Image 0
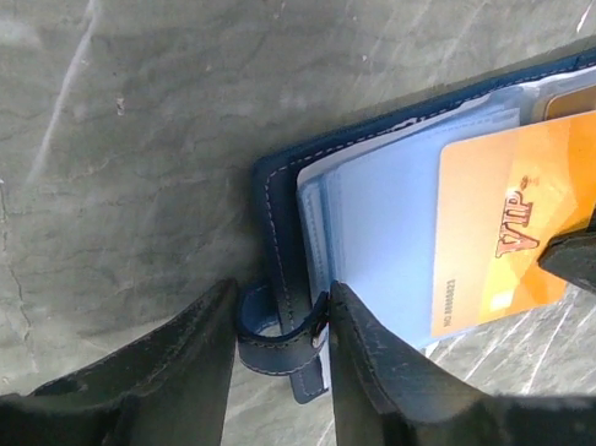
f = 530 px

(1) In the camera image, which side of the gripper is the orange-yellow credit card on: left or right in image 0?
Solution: right
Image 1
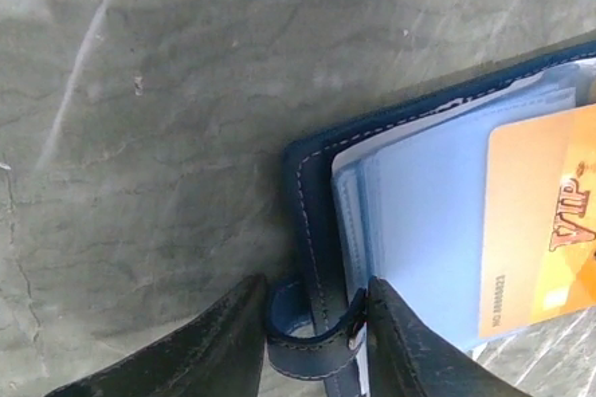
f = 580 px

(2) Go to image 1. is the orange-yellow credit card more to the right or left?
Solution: right
